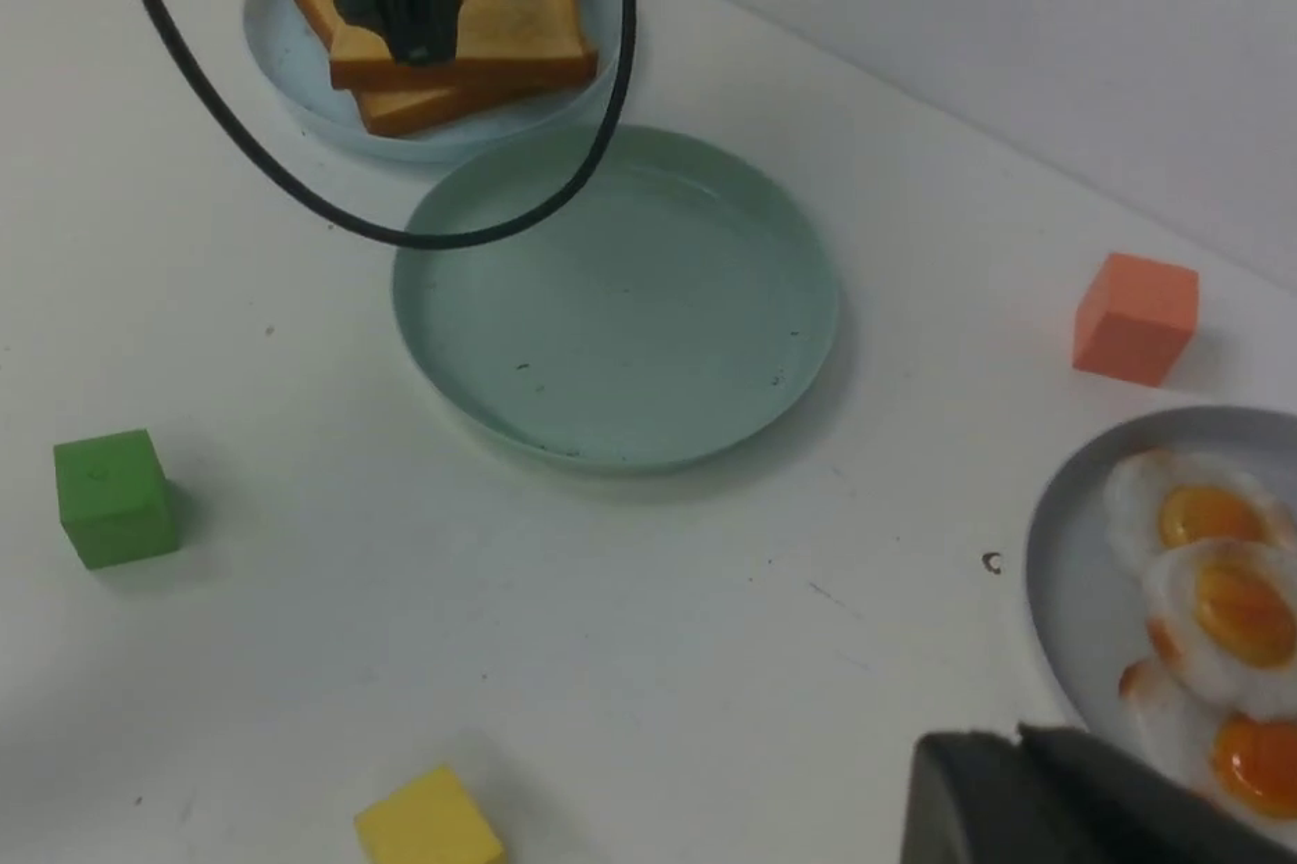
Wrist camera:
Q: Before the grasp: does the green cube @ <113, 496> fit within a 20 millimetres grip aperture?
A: nope
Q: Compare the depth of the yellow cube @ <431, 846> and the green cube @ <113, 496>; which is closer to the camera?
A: the yellow cube
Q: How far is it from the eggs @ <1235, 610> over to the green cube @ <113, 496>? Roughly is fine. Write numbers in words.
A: four hundred millimetres
